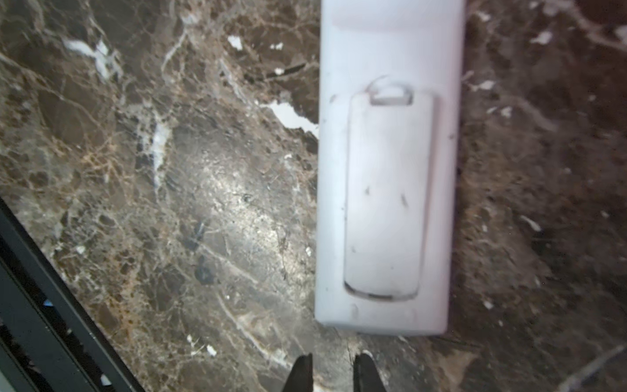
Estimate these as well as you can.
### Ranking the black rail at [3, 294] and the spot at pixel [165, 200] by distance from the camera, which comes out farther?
black rail at [3, 294]

